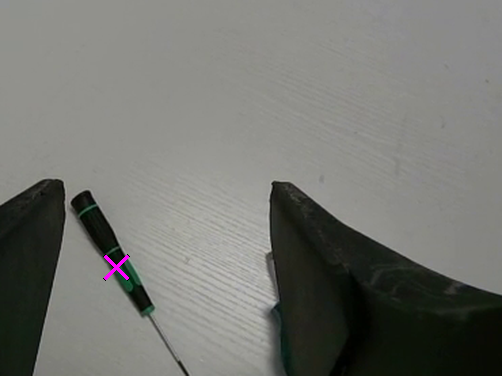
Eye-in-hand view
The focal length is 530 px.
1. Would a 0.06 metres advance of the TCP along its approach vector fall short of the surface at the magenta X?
Yes
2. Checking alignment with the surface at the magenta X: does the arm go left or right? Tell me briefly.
Measured against the claw, the surface at the magenta X lies left.
